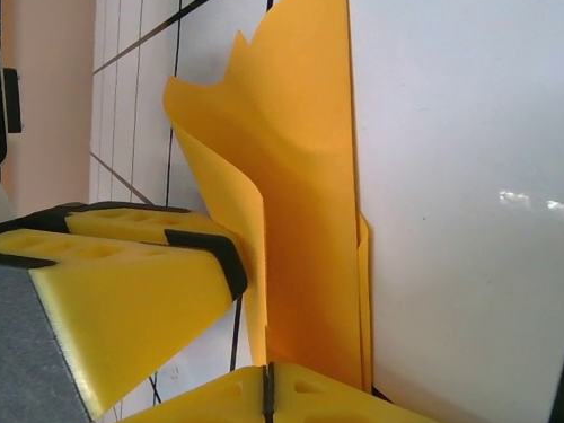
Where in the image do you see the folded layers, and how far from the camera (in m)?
(311,174), 0.104 m

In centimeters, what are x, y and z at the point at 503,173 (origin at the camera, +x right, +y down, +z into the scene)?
(3.2, -0.5, 6.5)

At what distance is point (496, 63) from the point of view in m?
0.067

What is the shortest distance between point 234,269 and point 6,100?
0.103 meters

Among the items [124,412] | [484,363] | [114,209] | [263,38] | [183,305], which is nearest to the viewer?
[484,363]

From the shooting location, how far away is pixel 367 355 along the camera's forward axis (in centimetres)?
8.9

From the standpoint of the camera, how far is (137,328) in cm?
9.5

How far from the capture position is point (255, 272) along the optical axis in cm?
11.2

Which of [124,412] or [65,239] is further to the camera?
[124,412]

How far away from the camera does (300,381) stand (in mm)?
80

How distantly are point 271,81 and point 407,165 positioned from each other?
52mm

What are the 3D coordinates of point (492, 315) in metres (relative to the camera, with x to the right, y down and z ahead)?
(0.031, 0.015, 0.066)

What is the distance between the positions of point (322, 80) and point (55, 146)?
22.90 inches

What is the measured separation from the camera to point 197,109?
0.153 meters

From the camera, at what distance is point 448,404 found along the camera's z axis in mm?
73

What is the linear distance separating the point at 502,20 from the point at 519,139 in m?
0.018

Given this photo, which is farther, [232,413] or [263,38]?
[263,38]

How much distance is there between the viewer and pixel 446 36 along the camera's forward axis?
0.075 metres
